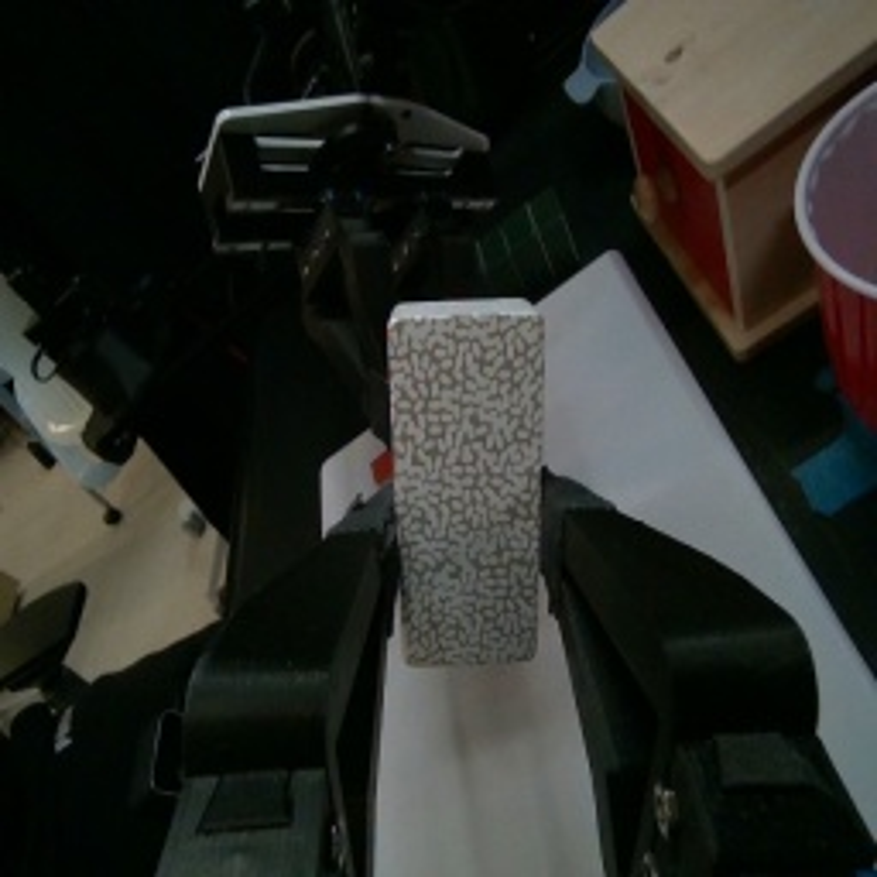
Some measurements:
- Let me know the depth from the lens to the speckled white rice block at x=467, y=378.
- approx. 0.121 meters
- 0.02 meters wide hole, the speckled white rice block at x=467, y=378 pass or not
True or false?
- false
